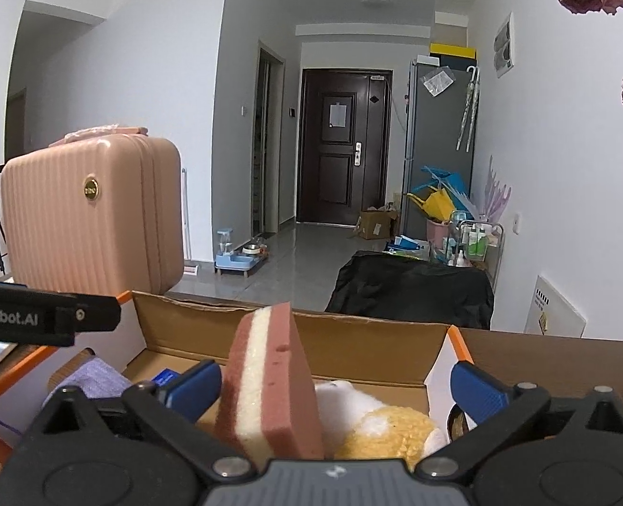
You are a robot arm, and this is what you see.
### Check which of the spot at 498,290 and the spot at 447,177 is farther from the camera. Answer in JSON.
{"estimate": "spot at 447,177"}

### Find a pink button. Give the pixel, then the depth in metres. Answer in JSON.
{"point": null, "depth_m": null}

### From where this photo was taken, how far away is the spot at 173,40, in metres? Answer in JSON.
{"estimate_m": 2.4}

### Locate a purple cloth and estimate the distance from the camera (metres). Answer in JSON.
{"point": [94, 379], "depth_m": 0.2}

